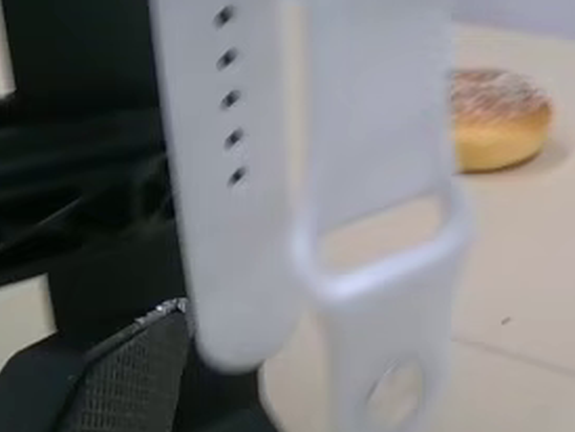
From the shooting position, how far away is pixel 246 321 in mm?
134

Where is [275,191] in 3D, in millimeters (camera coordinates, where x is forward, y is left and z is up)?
(126, 2, 4)

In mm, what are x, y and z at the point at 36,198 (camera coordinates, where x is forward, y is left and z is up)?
(137, 39, 3)

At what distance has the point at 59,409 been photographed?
70 millimetres

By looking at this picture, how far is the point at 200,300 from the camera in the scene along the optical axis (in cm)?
12.8

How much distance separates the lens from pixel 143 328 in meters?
0.090

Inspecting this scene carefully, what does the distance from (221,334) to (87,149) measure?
0.038 metres

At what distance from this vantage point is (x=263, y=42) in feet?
0.379

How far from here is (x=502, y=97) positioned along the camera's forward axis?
404mm

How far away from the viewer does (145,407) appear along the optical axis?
0.087 metres

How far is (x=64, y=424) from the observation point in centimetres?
6.9
